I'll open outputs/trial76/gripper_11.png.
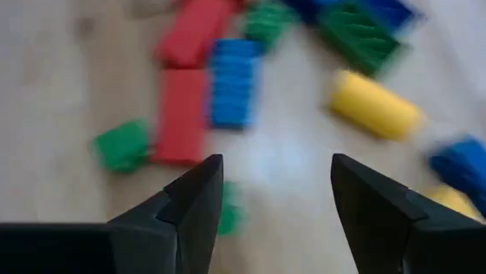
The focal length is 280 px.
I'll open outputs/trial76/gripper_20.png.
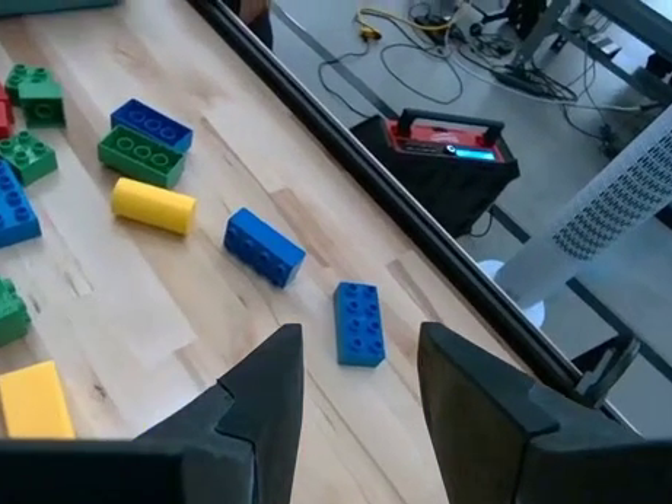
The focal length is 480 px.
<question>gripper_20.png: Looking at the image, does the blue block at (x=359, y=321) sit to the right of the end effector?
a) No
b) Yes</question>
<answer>b</answer>
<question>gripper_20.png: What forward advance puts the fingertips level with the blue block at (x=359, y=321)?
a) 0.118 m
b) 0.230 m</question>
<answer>b</answer>
